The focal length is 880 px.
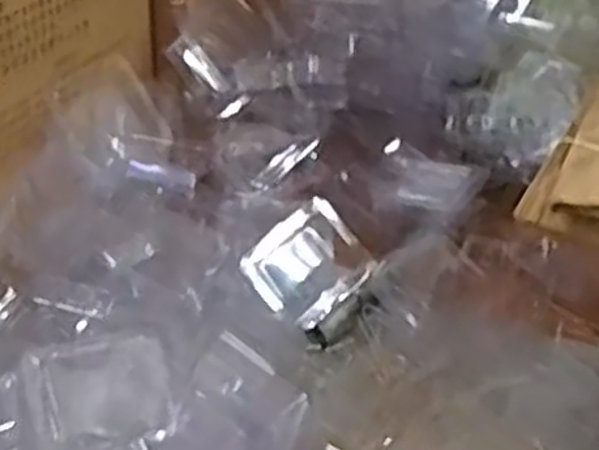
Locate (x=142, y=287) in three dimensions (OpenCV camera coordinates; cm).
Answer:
(-11.5, 4.6, 64.1)

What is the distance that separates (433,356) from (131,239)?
23.9 cm

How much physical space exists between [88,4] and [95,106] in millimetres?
93

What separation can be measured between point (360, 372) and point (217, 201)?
7.00 inches

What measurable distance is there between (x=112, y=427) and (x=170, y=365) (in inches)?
2.09

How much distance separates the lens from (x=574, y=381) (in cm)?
64.2

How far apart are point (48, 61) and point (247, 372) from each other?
0.300 metres

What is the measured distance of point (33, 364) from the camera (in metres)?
0.553

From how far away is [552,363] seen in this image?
0.656 m

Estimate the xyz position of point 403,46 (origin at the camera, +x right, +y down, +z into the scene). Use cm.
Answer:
(9.6, -16.8, 83.3)

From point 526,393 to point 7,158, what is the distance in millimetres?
420

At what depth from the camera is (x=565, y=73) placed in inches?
33.28

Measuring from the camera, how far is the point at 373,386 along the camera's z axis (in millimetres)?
622

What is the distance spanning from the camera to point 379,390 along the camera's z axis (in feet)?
2.036

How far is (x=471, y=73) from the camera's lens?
2.914 feet

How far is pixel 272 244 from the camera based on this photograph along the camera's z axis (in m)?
0.679

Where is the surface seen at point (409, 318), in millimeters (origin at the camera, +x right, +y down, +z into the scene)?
(80, 69, 678)

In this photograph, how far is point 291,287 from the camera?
666 millimetres
